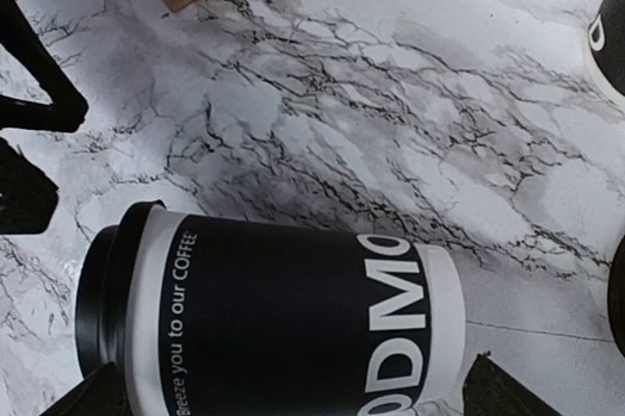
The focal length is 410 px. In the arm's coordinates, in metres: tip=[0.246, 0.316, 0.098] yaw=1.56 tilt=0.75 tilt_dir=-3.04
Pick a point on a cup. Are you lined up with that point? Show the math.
Cup: pixel (235, 323)
Where the gripper would land if it went straight down: (300, 381)
Gap right in the image ≈ -0.017 m
Gap up in the image ≈ 0.018 m
Image right, in the arm's axes = (cos(yaw), sin(yaw)) = (cos(1.56), sin(1.56)) = (0.011, 1.000)
Image up, in the arm's axes = (-sin(yaw), cos(yaw)) = (-1.000, 0.011)
Move = gap right × image right + gap up × image up = -0.017 × (0.011, 1.000) + 0.018 × (-1.000, 0.011) = (-0.018, -0.017) m
New position = tip + move = (0.246, 0.316) + (-0.018, -0.017) = (0.228, 0.299) m
Length of the move = √((-0.018)² + (-0.017)²) = 0.025 m
Lined up (within 0.02 m)? 0.025 ≥ 0.02, so no
